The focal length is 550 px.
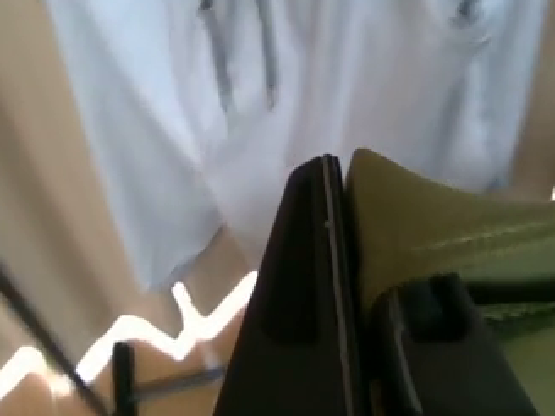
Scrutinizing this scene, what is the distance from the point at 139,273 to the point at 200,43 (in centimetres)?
41.6

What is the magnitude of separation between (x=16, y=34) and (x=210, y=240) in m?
0.391

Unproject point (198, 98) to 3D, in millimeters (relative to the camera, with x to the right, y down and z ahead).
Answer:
(-70, -99, 500)

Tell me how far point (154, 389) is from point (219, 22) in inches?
31.47

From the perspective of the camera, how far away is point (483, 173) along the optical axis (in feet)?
1.258

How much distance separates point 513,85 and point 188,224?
533 mm

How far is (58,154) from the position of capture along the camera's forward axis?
70.4 centimetres

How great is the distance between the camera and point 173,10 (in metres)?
0.457

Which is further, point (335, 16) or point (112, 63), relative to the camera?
point (112, 63)

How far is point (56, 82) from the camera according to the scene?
626 mm

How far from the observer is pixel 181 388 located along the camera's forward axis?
41.09 inches

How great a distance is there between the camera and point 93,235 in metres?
0.833

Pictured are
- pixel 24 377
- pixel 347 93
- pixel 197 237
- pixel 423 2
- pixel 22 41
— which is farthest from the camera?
pixel 24 377

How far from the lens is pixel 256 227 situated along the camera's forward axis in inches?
22.58

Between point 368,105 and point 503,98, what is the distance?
0.306ft

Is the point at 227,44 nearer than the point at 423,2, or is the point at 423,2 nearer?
the point at 423,2

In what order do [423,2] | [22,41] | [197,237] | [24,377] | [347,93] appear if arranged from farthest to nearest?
1. [24,377]
2. [197,237]
3. [22,41]
4. [347,93]
5. [423,2]

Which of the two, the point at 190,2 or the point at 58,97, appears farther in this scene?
the point at 58,97

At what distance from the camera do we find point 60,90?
0.634 meters

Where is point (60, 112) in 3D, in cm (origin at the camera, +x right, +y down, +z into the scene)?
(-25.4, -11.3, 65.6)

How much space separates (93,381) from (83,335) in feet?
0.329

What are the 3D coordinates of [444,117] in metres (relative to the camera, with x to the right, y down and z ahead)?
(0.110, -0.060, 0.357)

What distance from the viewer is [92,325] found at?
101.0 centimetres
